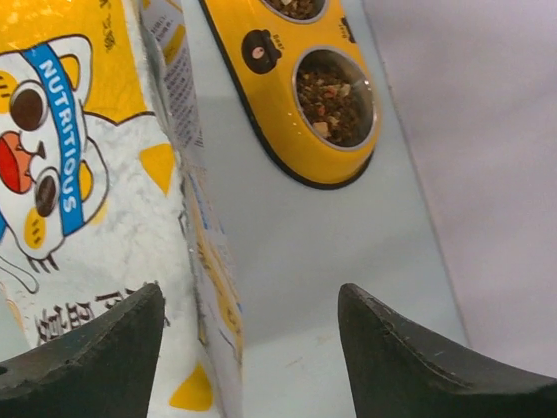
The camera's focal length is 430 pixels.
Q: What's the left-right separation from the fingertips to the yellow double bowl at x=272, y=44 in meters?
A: 0.027 m right
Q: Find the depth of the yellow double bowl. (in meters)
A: approximately 0.504 m
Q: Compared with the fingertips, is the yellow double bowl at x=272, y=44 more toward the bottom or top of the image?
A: top
